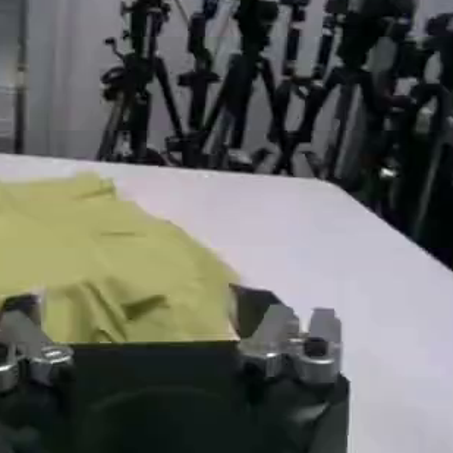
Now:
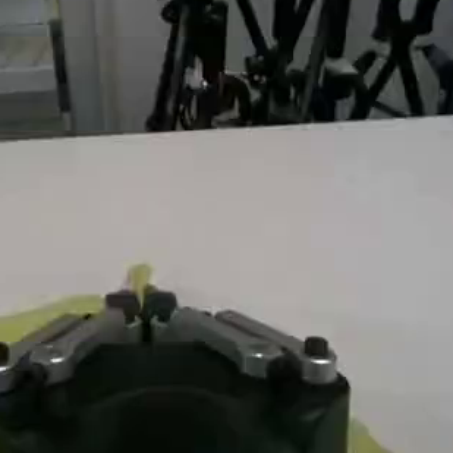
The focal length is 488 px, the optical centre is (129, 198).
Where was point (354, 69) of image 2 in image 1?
[249, 160]
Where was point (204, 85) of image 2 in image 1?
[130, 154]
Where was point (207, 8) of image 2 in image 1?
[137, 94]
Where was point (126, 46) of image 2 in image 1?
[76, 118]
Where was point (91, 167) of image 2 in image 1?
[31, 172]
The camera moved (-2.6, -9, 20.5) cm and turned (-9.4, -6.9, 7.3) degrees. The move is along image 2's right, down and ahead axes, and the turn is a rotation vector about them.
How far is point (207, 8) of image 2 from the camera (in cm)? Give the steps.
In image 1: (137, 94)
Lens distortion: small
Without the rotation = (137, 94) rotated by (9.4, 6.9, -7.3) degrees = (179, 1)
Parallax in x = 179 − 207 = -28 px
Pixels from centre = 179 − 129 = 50 px
Depth = (focal length × move right − pixels from centre × move ahead) / parallax = (488 × (-2.6) − 50 × 20.5) / (-28) = (-1268.8 − 1025) / (-28) = -2293.8 / (-28) = 81.9 cm
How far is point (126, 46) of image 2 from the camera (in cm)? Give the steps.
In image 1: (76, 118)
Lens distortion: small
Without the rotation = (76, 118) rotated by (9.4, 6.9, -7.3) degrees = (119, 38)
Parallax in y = 38 − 46 = -8 px, too small to triangulate
Depth by eye ≈ 134.0 cm
